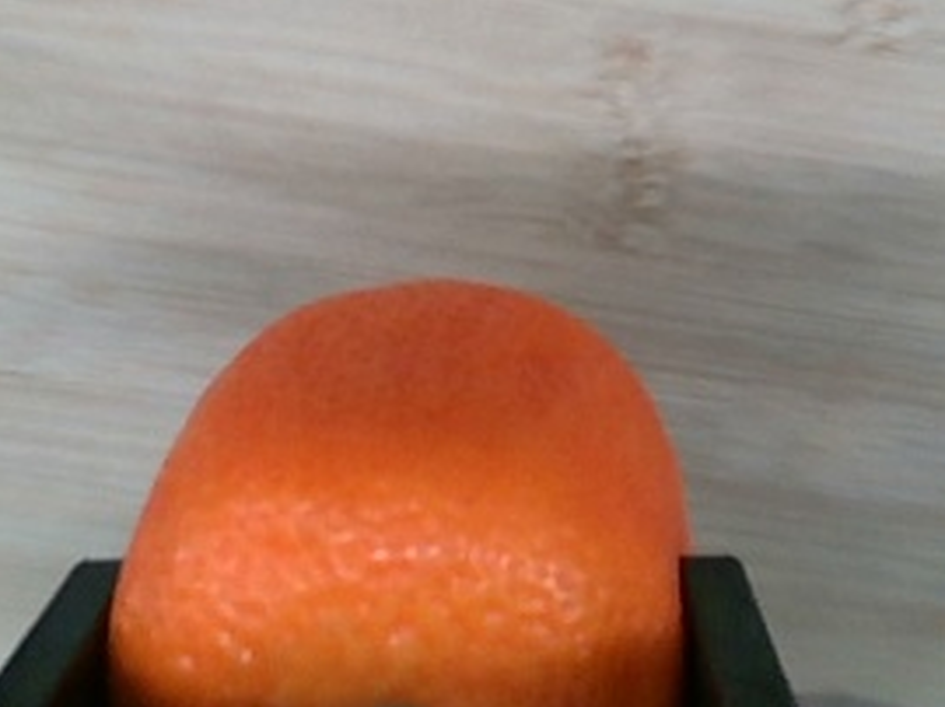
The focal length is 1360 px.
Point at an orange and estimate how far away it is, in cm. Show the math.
Position in the image: (397, 603)
Edges: (118, 598), (681, 615)
Span in pixels = sqrt((681 - 118)**2 + (615 - 598)**2) = 563 px
True span ~ 5.9 cm
Distance = focal length * true span / span in pixels = 1360 * 5.9 / 563 = 14.3 cm
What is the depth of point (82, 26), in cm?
21.1
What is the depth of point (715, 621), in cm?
13.9
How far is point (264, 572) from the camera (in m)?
0.13
